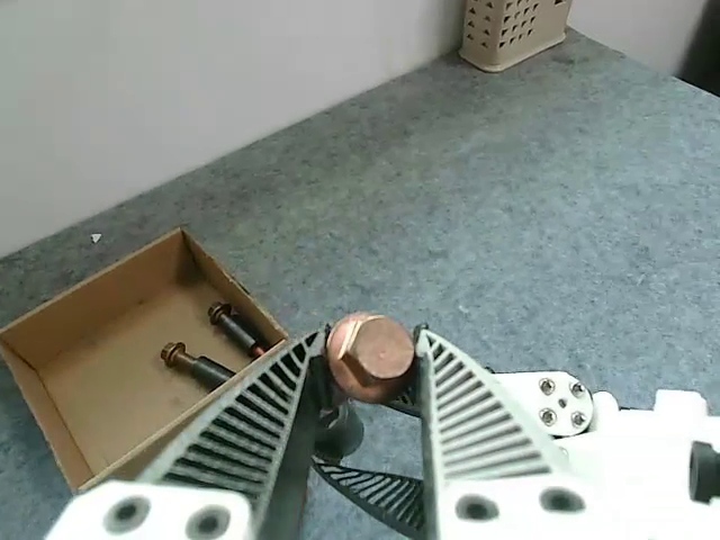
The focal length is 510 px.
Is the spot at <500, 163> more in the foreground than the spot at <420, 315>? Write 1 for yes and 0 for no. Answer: 0
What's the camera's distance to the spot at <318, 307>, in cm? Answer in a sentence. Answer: The range from the camera to the spot at <318, 307> is 43.1 centimetres.
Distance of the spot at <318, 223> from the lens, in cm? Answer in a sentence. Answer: The distance between the camera and the spot at <318, 223> comes out to 49.6 centimetres.
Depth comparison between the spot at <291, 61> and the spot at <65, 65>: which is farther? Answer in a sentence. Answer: Between the spot at <291, 61> and the spot at <65, 65>, the more distant from the lens is the spot at <291, 61>.
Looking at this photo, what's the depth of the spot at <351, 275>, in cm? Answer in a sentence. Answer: The depth at the spot at <351, 275> is 45.3 centimetres.
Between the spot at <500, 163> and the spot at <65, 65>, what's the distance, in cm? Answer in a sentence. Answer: The distance separating the spot at <500, 163> and the spot at <65, 65> is roughly 41.3 centimetres.
